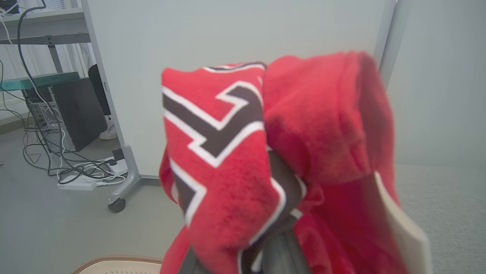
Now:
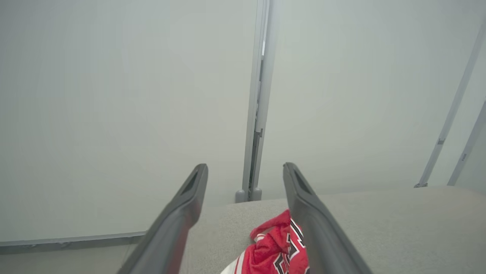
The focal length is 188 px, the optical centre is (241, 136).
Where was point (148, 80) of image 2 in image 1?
[271, 44]
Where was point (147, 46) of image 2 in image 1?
[274, 9]
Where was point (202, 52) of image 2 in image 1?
[327, 11]
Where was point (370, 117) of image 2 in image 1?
out of view
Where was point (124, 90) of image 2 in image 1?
[250, 55]
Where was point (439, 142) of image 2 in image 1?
out of view
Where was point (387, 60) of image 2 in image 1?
out of view
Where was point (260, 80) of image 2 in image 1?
[388, 39]
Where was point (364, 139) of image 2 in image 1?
out of view
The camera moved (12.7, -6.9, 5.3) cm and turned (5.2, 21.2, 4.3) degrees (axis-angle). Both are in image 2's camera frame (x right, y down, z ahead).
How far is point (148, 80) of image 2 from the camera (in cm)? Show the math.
Match in image 1: (271, 44)
Lens distortion: small
With the camera's turn undone = (271, 44) rotated by (-5.2, -21.2, -4.3) degrees = (195, 64)
Shift in x = 195 − 148 = 47 px
Pixels from centre = 195 − 241 = -46 px
Depth = (focal length × move right − pixels from centre × move ahead) ÷ shift = (188 × 12.7 − (-46) × 5.3) ÷ 47 = (2387.6 − (-243.8)) ÷ 47 = 2631.4 ÷ 47 = 56.0 cm
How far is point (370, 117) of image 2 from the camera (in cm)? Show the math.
Match in image 1: out of view, so can't triangulate
Estimated depth ≈ 78.8 cm
